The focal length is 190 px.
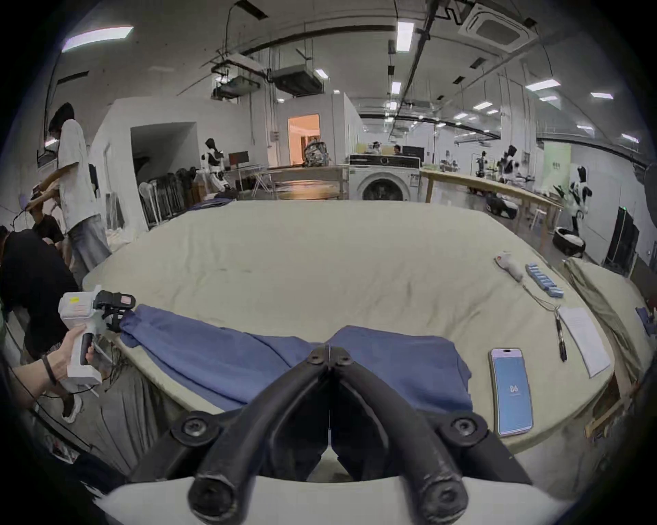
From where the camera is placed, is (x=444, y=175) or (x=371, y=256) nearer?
(x=371, y=256)

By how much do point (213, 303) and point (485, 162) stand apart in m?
7.26

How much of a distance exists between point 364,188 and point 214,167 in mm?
3455

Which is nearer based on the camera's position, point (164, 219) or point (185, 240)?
point (185, 240)

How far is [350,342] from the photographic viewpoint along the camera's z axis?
28.5cm

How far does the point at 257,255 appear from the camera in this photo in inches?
22.08

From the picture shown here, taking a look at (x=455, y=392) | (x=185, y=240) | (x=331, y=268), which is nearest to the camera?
(x=455, y=392)

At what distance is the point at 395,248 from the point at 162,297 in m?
0.68

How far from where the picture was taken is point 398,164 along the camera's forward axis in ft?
4.51

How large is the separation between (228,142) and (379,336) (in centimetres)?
651.4

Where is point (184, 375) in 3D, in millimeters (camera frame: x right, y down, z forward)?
(-229, 179, 219)

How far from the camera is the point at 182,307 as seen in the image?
36.4 cm

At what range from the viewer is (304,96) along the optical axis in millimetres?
4880

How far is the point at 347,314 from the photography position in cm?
35.1

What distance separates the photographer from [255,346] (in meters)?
0.29

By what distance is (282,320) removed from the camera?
0.34 meters

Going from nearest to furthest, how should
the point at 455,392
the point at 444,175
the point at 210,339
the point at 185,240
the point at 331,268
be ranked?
the point at 455,392 < the point at 210,339 < the point at 331,268 < the point at 185,240 < the point at 444,175

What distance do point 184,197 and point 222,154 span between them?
176.6 centimetres

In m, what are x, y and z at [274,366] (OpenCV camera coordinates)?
(-0.080, 0.156, 0.258)

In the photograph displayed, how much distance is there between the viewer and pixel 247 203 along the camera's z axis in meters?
1.20

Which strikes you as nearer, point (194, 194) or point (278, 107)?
point (194, 194)

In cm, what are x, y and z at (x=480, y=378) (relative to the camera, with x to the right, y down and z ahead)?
(22.7, 17.2, 19.6)

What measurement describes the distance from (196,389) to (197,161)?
572.6 cm
